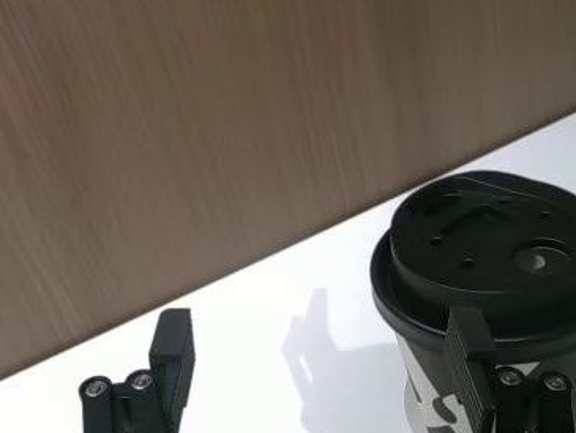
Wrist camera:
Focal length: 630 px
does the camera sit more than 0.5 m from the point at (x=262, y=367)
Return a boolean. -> false
